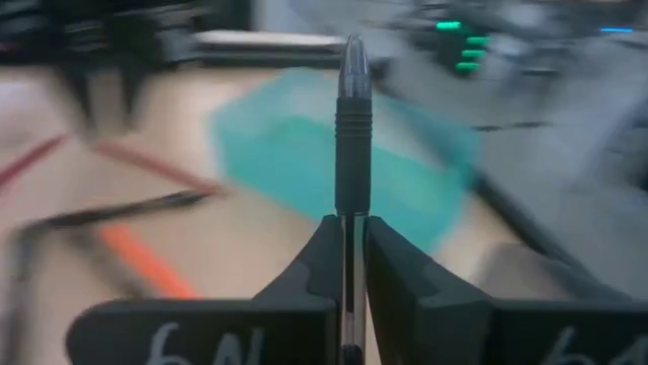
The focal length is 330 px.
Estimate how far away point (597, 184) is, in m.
2.132
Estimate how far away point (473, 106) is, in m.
2.765
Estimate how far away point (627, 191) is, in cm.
211.8
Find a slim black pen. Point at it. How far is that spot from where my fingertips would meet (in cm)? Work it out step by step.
Where the fingertips would meet: at (355, 237), depth ≈ 10.9 cm
Slim black pen: at (354, 91), depth ≈ 9.2 cm
Forward = object depth - fingertip depth = 9.2 - 10.9 = -1.7 cm
Right of the fingertips ≈ -0.2 cm
Down from the fingertips ≈ -4.4 cm
Straight-line distance = √(forward² + right² + down²) = √((-1.7)² + (-0.2)² + (-4.4)²) = 4.7 cm
